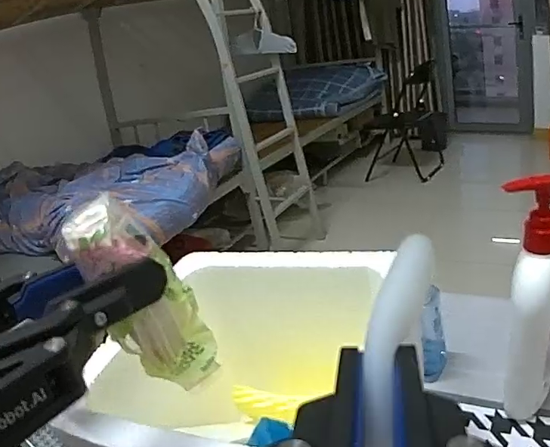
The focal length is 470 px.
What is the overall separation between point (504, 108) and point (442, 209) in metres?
1.724

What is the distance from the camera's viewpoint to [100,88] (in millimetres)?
2526

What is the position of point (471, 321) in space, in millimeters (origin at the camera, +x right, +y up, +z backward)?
(201, -102, -443)

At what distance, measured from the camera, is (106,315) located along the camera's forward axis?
0.532 feet

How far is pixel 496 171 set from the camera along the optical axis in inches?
109.55

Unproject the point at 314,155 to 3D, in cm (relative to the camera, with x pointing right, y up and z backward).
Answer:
(27.6, 48.5, -328.6)

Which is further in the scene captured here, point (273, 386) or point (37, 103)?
point (37, 103)

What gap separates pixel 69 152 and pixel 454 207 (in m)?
2.163

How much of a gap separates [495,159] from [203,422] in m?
3.172

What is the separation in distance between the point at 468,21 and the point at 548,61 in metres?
0.752

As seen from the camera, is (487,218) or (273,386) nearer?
(273,386)

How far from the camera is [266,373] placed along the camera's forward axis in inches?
13.44

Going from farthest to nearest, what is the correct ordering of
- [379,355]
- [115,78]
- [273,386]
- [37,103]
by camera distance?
[115,78] → [37,103] → [273,386] → [379,355]

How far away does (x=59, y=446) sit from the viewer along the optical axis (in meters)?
0.399

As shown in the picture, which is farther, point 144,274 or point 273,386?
point 273,386

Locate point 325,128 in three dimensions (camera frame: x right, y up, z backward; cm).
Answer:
(30.5, 59.3, -286.6)

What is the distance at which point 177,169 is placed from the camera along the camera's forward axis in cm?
166.4

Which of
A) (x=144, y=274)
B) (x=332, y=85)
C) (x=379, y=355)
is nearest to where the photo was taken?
(x=379, y=355)

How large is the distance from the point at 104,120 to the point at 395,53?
2.361m

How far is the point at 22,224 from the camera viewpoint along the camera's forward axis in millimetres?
1662

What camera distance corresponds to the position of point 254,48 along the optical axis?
207.1 cm

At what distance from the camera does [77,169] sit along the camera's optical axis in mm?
2068

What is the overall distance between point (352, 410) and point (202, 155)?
168.9cm
